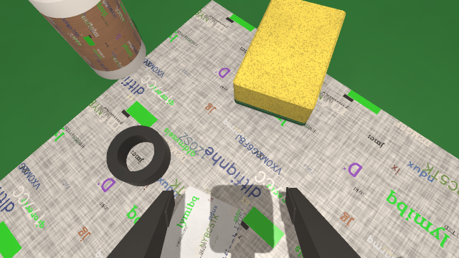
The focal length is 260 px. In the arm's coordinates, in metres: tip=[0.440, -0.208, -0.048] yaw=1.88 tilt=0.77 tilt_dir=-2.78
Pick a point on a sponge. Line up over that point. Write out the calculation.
Sponge: at (288, 59)
Spot straight below the gripper: (233, 203)
Gap right in the image ≈ 0.052 m
Gap up in the image ≈ 0.116 m
Image right, in the arm's axes = (cos(yaw), sin(yaw)) = (cos(1.88), sin(1.88)) = (-0.304, 0.953)
Image up, in the arm's axes = (-sin(yaw), cos(yaw)) = (-0.953, -0.304)
Move = gap right × image right + gap up × image up = 0.052 × (-0.304, 0.953) + 0.116 × (-0.953, -0.304) = (-0.126, 0.014) m
Goal = tip + move = (0.440, -0.208) + (-0.126, 0.014) = (0.314, -0.194) m
Distance to move = √((-0.126)² + 0.014²) = 0.127 m
Lined up before moving (within 0.02 m)? 0.127 ≥ 0.02, so no
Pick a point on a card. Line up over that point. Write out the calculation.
Card: at (201, 227)
Spot straight below the gripper: (233, 203)
Gap right in the image ≈ -0.027 m
Gap up in the image ≈ -0.019 m
Image right, in the arm's axes = (cos(yaw), sin(yaw)) = (cos(1.88), sin(1.88)) = (-0.304, 0.953)
Image up, in the arm's axes = (-sin(yaw), cos(yaw)) = (-0.953, -0.304)
Move = gap right × image right + gap up × image up = -0.027 × (-0.304, 0.953) + (-0.019) × (-0.953, -0.304) = (0.026, -0.020) m
Goal = tip + move = (0.440, -0.208) + (0.026, -0.020) = (0.466, -0.228) m
Distance to move = √(0.026² + (-0.020)²) = 0.033 m
Lined up before moving (within 0.02 m)? 0.033 ≥ 0.02, so no
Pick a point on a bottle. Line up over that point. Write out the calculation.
Bottle: at (97, 34)
Spot straight below the gripper: (233, 203)
Gap right in the image ≈ -0.107 m
Gap up in the image ≈ 0.133 m
Image right, in the arm's axes = (cos(yaw), sin(yaw)) = (cos(1.88), sin(1.88)) = (-0.304, 0.953)
Image up, in the arm's axes = (-sin(yaw), cos(yaw)) = (-0.953, -0.304)
Move = gap right × image right + gap up × image up = -0.107 × (-0.304, 0.953) + 0.133 × (-0.953, -0.304) = (-0.094, -0.142) m
Goal = tip + move = (0.440, -0.208) + (-0.094, -0.142) = (0.346, -0.350) m
Distance to move = √((-0.094)² + (-0.142)²) = 0.170 m
Lined up before moving (within 0.02 m)? 0.170 ≥ 0.02, so no
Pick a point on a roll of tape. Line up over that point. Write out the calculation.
Roll of tape: at (125, 147)
Spot straight below the gripper: (233, 203)
Gap right in the image ≈ -0.095 m
Gap up in the image ≈ 0.049 m
Image right, in the arm's axes = (cos(yaw), sin(yaw)) = (cos(1.88), sin(1.88)) = (-0.304, 0.953)
Image up, in the arm's axes = (-sin(yaw), cos(yaw)) = (-0.953, -0.304)
Move = gap right × image right + gap up × image up = -0.095 × (-0.304, 0.953) + 0.049 × (-0.953, -0.304) = (-0.018, -0.105) m
Goal = tip + move = (0.440, -0.208) + (-0.018, -0.105) = (0.422, -0.313) m
Distance to move = √((-0.018)² + (-0.105)²) = 0.107 m
Lined up before moving (within 0.02 m)? 0.107 ≥ 0.02, so no
